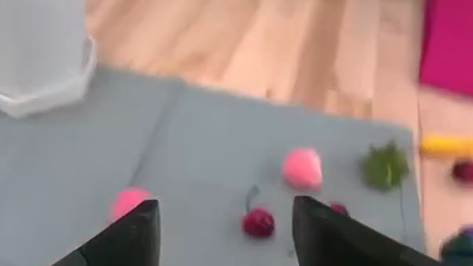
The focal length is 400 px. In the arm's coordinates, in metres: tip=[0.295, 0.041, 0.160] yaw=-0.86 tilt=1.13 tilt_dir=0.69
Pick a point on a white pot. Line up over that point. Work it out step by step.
White pot: pixel (5, 15)
Going straight down, the gripper lands: below the picture
Offset right in the picture ~ -0.143 m
Offset up in the picture ~ 0.212 m
Picture right, in the arm's axes = (cos(yaw), sin(yaw)) = (cos(-0.86), sin(-0.86)) = (0.652, -0.758)
Picture up, in the arm's axes = (-sin(yaw), cos(yaw)) = (0.758, 0.652)
Move = offset right * picture right + offset up * picture up = -0.143 * (0.652, -0.758) + 0.212 * (0.758, 0.652) = (0.067, 0.247) m
Target = tip + move = (0.295, 0.041) + (0.067, 0.247) = (0.362, 0.288) m
Distance to move = sqrt(0.067**2 + 0.247**2) = 0.256 m
Already lined up (within 0.02 m)? 0.256 >= 0.02, so no
